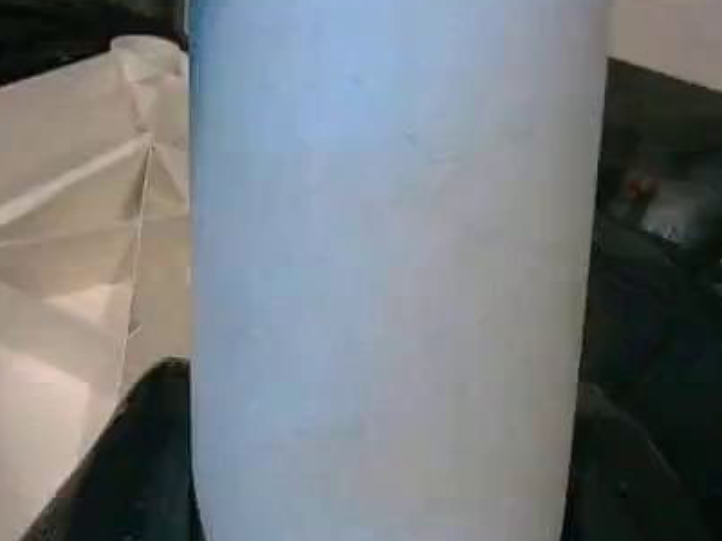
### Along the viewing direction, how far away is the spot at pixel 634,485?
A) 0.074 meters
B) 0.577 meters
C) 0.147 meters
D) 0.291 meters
A

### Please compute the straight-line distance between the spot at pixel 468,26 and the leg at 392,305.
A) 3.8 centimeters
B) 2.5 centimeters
B

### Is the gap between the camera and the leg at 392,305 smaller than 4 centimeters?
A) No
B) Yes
A

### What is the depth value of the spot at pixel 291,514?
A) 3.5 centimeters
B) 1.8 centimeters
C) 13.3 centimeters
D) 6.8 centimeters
D

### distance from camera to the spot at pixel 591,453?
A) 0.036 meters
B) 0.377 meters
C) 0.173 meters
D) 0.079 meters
D

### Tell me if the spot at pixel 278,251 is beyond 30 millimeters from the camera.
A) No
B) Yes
B

